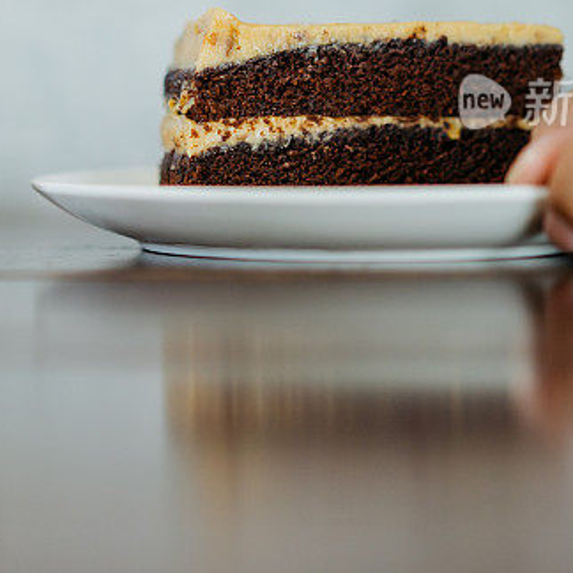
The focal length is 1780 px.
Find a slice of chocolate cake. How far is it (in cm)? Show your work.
Pixel: (352, 101)
Edge pixels: (165, 115), (550, 91)
Span in pixels = √((550 - 165)² + (115 - 91)²) = 386 px
True span ≈ 11.4 cm
Depth = focal length × true span / span in pixels = 1780 × 11.4 / 386 = 52.6 cm
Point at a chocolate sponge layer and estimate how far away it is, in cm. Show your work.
Pixel: (361, 78)
Edge pixels: (167, 92), (559, 64)
Span in pixels = √((559 - 167)² + (92 - 64)²) = 393 px
True span ≈ 11.5 cm
Depth = focal length × true span / span in pixels = 1780 × 11.5 / 393 = 52.1 cm
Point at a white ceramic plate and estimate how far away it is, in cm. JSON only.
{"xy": [320, 216], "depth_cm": 40.6}
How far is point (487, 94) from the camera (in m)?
0.539
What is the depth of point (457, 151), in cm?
53.7
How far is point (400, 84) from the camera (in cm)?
52.6
